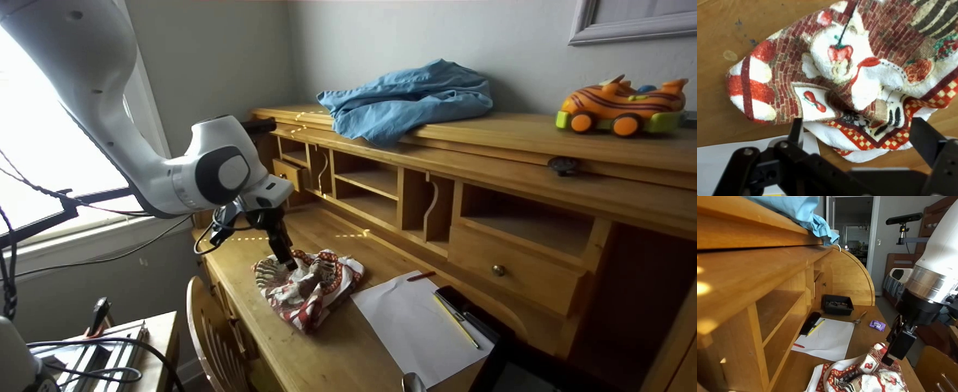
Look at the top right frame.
By my estimate, the bunched towel at column 857, row 79 is 9 inches from the camera.
From where the picture was taken, the spot at pixel column 882, row 16 is about 8 inches away.
The spot at pixel column 741, row 36 has a depth from the camera of 9 inches.
